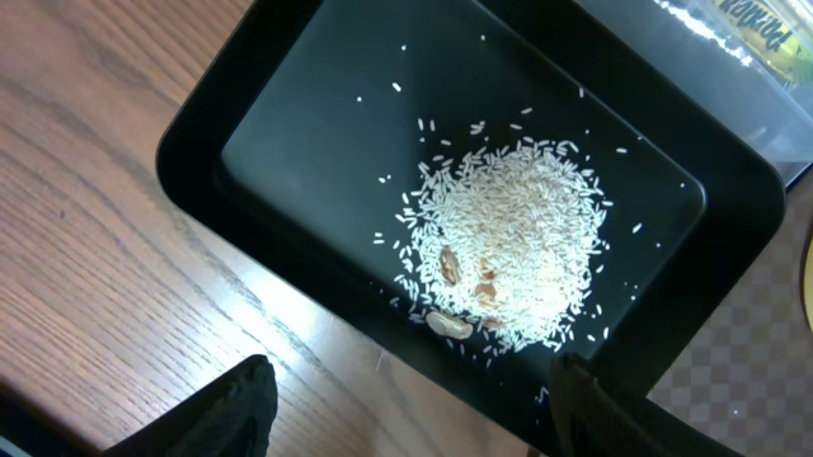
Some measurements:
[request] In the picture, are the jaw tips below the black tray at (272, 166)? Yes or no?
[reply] Yes
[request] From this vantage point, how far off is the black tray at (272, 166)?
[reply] 0.229 metres
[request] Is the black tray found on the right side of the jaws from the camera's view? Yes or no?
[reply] No
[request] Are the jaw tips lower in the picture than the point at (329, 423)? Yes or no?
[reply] No
